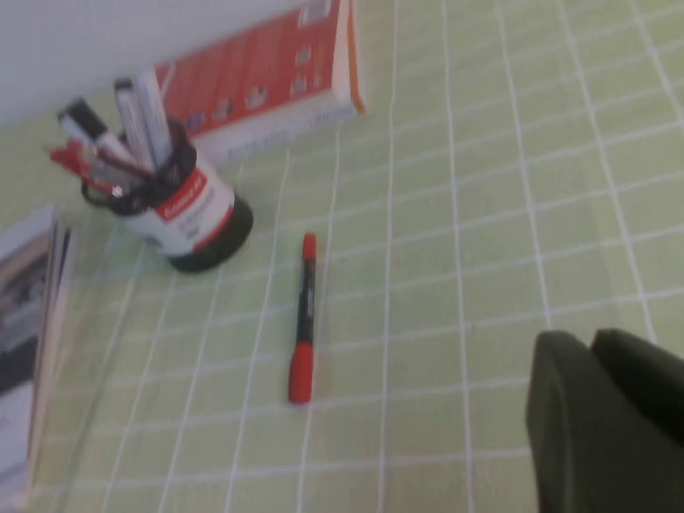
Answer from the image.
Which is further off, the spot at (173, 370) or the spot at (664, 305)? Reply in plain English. The spot at (173, 370) is further away.
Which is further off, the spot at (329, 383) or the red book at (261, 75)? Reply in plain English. The red book at (261, 75) is further away.
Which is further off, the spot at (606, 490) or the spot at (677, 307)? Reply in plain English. The spot at (677, 307) is further away.
